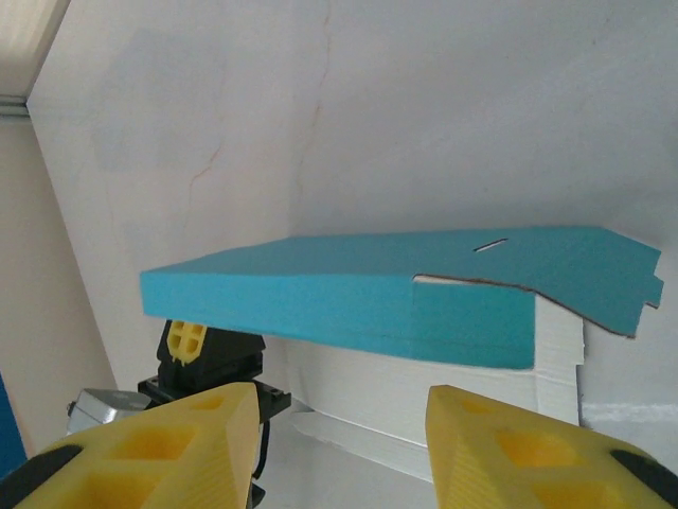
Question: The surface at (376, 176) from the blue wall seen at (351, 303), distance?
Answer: Roughly 15.8cm.

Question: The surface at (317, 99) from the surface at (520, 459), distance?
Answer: Roughly 28.0cm.

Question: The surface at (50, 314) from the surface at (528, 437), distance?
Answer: Roughly 85.5cm.

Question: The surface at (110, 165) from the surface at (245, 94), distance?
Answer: Roughly 29.3cm.

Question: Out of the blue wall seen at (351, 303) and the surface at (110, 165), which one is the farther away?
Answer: It would be the surface at (110, 165).

